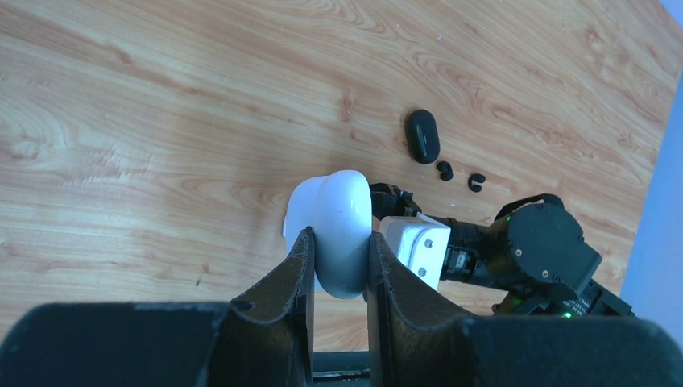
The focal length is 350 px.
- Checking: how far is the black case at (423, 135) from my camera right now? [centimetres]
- 41.5 cm
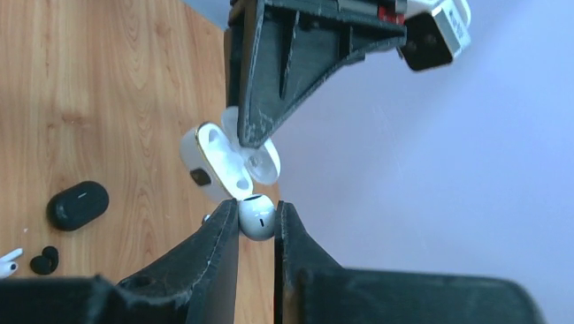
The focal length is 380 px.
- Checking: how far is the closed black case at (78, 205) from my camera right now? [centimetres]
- 35.8 cm
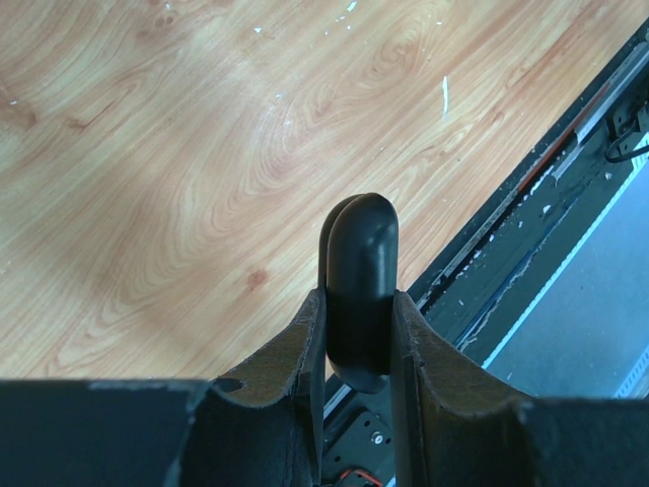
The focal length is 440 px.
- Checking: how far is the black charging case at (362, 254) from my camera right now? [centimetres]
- 13.1 cm
